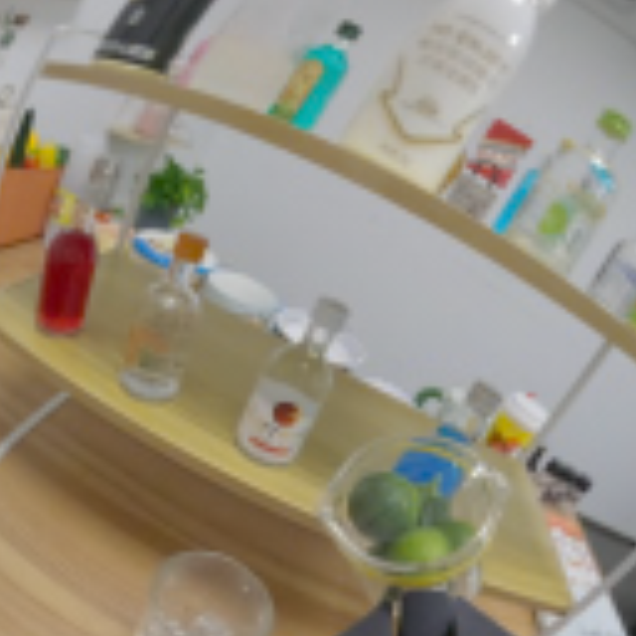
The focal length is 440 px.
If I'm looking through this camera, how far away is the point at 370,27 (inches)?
67.8 inches
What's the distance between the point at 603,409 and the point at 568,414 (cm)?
21.8 centimetres
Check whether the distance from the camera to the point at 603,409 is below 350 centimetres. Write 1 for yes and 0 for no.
1
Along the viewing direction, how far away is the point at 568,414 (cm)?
201.0 centimetres
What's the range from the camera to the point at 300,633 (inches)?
11.5 inches
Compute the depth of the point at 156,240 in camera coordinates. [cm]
65.3 centimetres
